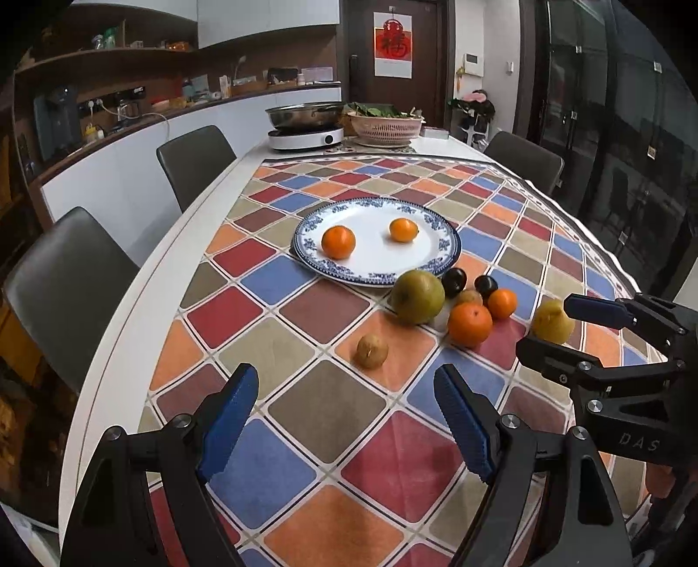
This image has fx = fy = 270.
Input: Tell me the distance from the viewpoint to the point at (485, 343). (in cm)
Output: That's 22.8 cm.
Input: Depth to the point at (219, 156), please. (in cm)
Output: The depth is 81.1 cm.
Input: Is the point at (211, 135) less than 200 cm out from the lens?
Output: yes
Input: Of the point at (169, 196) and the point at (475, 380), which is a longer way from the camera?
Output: The point at (169, 196) lies farther out.
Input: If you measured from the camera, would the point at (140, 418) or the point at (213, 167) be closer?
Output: The point at (140, 418) is in front.
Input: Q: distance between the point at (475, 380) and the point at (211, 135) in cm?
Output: Straight line: 107.9 cm.
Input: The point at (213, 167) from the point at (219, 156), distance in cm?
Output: It's about 6.5 cm.
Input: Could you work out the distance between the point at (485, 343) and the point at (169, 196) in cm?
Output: The distance is about 136.6 cm.
